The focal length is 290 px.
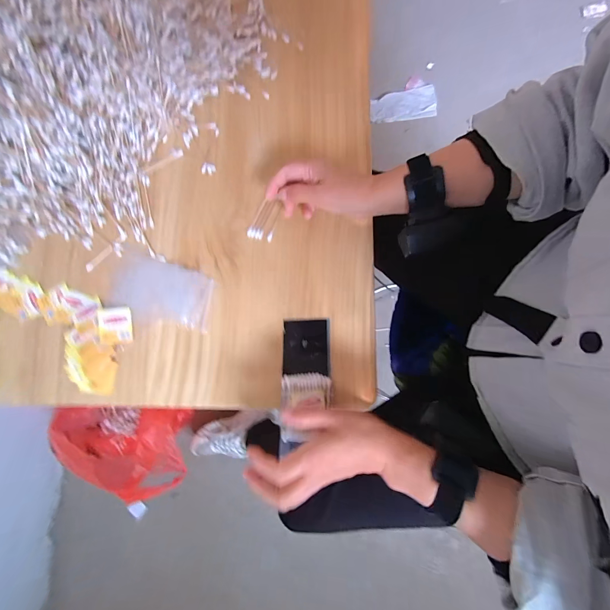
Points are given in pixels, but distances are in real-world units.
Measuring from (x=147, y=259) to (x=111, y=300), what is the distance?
0.229ft

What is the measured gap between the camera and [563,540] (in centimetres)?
21.0

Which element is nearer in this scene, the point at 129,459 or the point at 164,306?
the point at 164,306

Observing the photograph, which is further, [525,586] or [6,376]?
[6,376]

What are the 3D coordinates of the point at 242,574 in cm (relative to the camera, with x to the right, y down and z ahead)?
(-24.8, 107.2, 116.7)

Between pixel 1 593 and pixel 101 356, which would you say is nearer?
pixel 101 356

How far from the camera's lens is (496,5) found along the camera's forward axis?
3.481ft

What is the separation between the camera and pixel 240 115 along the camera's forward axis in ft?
1.409

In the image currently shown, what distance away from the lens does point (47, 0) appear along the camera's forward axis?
0.388m

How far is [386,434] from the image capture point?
27.7cm

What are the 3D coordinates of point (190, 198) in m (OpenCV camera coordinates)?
(-0.158, -0.148, 0.407)

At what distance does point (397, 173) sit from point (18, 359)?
20.47 inches

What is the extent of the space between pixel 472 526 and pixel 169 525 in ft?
4.995

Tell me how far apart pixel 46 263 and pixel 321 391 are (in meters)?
0.410

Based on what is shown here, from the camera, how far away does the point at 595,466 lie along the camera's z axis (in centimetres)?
17.5

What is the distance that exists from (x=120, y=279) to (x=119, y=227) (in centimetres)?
7.6

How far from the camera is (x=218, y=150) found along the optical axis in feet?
1.362

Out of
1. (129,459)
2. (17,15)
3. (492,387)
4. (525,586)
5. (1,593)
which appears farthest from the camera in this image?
(1,593)

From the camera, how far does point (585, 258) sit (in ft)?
0.595

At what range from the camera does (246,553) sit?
1.250 m

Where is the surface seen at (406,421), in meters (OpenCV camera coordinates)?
(0.149, 0.171, 0.431)

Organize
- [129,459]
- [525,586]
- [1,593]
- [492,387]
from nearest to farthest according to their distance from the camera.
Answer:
[525,586], [492,387], [129,459], [1,593]

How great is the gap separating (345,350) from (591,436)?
234 mm
